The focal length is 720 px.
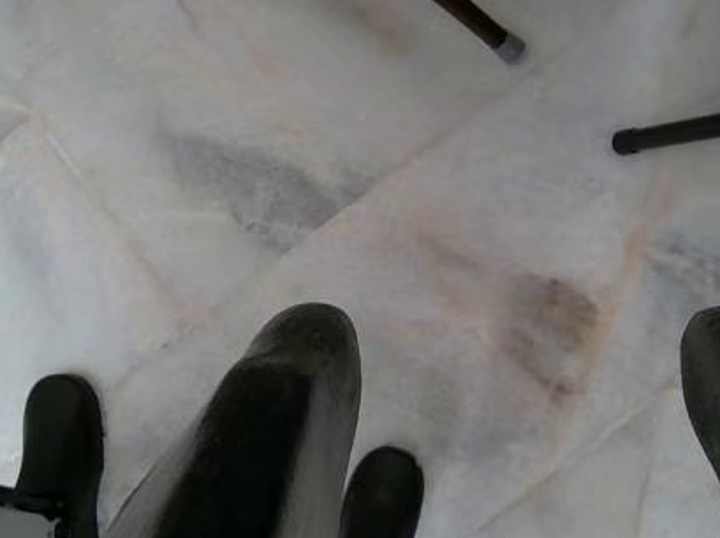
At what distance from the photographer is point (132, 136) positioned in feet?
2.399

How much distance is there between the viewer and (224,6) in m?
0.740

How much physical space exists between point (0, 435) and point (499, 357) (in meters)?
0.480

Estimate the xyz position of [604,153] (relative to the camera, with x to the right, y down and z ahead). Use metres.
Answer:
(0.238, -0.111, 0.675)

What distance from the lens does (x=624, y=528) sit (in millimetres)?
625

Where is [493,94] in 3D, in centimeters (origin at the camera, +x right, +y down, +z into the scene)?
(13.2, -17.2, 69.5)

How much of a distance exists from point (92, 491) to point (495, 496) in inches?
14.51

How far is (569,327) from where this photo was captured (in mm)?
655

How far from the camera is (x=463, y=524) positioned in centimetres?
64.3

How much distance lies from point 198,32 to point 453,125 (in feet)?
0.907

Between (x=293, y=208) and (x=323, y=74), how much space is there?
138 millimetres

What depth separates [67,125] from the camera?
29.18 inches

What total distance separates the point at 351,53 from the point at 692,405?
0.664 m

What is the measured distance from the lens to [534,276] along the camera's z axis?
666 mm

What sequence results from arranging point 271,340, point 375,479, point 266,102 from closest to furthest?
point 271,340 → point 375,479 → point 266,102

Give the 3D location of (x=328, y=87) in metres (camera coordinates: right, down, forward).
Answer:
(-0.030, -0.180, 0.715)

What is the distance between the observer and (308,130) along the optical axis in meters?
0.711

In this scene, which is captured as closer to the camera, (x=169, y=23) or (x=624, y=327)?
(x=624, y=327)

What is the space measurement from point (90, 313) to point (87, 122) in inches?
7.61

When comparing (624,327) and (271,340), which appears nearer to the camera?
(271,340)

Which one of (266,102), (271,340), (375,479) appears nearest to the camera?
(271,340)

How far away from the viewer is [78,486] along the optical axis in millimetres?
651
